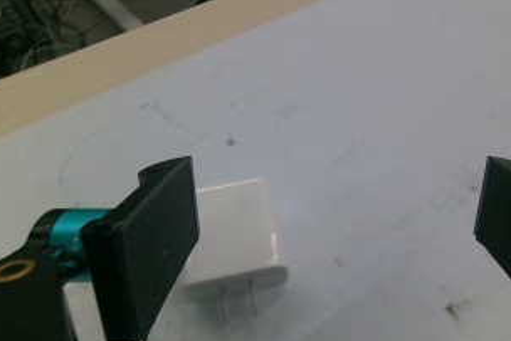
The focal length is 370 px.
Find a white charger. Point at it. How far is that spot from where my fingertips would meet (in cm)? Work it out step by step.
Where the fingertips would meet: at (337, 193), depth ≈ 11.2 cm
White charger: at (236, 264), depth ≈ 15.8 cm
Forward = object depth - fingertip depth = 15.8 - 11.2 = 4.6 cm
Right of the fingertips ≈ -3.9 cm
Down from the fingertips ≈ 3.3 cm
Distance = √(forward² + right² + down²) = √(4.6² + (-3.9)² + 3.3²) = 6.9 cm
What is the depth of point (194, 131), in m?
0.233
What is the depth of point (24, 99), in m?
0.254
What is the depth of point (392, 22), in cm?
32.8
